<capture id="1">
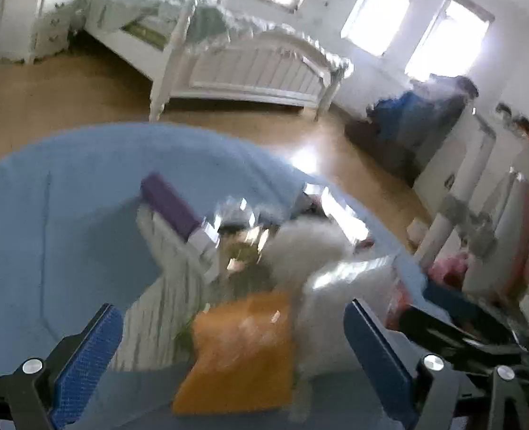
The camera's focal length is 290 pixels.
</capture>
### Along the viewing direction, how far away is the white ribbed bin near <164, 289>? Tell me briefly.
Looks like 20.2 centimeters.

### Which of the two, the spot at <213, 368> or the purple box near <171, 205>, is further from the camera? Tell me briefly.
The purple box near <171, 205> is the more distant one.

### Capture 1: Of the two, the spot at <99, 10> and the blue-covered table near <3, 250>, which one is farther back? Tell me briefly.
The farther one is the spot at <99, 10>.

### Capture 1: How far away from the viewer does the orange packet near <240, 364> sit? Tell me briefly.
14.8 centimeters.

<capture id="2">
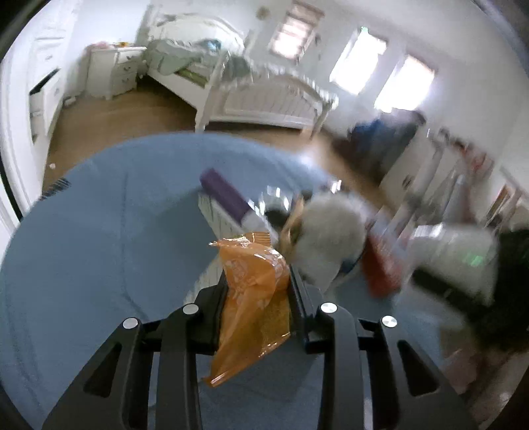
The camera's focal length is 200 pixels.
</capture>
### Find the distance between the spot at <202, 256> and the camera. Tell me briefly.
Close to 18.1 centimeters.

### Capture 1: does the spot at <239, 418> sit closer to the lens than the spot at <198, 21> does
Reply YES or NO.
YES.

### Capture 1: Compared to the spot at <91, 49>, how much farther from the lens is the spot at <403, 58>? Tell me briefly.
94.0 centimeters more distance.

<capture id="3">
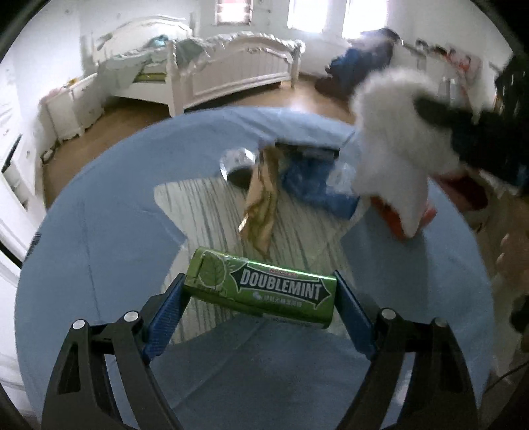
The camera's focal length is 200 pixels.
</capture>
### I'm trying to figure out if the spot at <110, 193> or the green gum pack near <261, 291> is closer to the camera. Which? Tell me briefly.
Closer: the green gum pack near <261, 291>

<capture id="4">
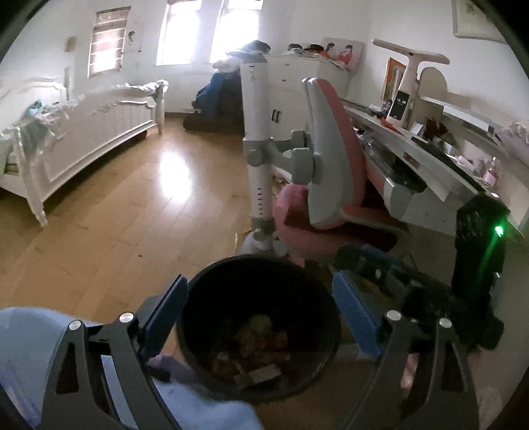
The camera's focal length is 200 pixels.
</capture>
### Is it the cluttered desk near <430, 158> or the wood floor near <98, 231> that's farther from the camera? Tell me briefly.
The wood floor, I'd say.

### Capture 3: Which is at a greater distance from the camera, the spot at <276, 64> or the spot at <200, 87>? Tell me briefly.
The spot at <276, 64>, it's more distant.

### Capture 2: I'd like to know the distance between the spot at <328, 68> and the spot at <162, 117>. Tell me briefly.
About 331.1 centimeters.

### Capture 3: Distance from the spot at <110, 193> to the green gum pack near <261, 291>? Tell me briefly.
~19.8 centimeters

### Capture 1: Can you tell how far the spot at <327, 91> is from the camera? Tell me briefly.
Approximately 267.9 centimeters.

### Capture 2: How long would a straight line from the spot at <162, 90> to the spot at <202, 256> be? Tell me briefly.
Around 277.4 centimeters.

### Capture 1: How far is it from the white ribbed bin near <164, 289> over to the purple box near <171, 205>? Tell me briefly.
I'd say 6.8 centimeters.

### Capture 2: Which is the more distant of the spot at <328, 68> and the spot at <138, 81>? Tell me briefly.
I think the spot at <328, 68>.

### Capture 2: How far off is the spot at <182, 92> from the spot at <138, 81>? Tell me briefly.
About 129.5 centimeters apart.

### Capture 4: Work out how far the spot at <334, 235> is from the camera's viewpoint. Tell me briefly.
I'd estimate 53.8 centimeters.

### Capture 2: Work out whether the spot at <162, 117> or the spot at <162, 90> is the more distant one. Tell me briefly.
I'd go with the spot at <162, 90>.

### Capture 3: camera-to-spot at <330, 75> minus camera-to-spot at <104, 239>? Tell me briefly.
It's 205.6 centimeters deeper.

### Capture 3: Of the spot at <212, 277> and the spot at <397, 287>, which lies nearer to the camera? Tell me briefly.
The spot at <212, 277> is nearer the lens.

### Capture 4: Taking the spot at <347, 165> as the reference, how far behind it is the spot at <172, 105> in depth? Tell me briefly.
The spot at <172, 105> is 250.8 centimeters farther back.

